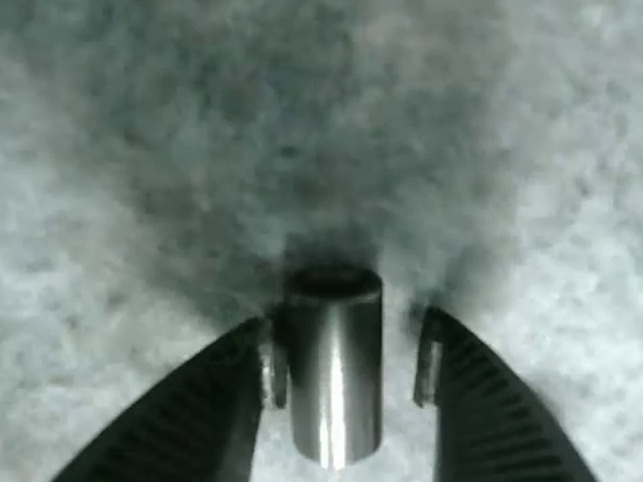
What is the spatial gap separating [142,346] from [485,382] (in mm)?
63

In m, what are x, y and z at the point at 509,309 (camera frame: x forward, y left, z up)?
(0.126, -0.039, -0.014)

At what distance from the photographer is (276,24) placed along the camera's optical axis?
0.103 metres

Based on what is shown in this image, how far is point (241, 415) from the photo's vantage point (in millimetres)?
101

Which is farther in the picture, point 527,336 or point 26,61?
point 527,336

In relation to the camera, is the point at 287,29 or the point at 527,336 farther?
the point at 527,336

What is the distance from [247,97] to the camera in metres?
0.106

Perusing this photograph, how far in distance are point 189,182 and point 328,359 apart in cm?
4.0

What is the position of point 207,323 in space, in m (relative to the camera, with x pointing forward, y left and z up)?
(0.118, 0.022, -0.016)

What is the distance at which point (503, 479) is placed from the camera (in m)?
0.084

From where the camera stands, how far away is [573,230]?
0.123 meters

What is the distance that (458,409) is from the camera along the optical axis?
0.320ft

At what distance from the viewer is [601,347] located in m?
0.132

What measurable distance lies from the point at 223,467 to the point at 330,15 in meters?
0.075

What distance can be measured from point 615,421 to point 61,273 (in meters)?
0.121

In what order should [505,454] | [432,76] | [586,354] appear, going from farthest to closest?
[586,354] > [432,76] > [505,454]

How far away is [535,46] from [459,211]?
33mm

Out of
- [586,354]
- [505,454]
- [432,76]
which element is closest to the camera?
[505,454]

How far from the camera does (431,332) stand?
0.117 metres

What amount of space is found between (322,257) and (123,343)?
4.1 centimetres

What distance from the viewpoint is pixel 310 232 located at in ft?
0.378

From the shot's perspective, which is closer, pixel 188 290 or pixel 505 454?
pixel 505 454

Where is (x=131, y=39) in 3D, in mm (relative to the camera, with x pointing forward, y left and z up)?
(101, 32, 33)
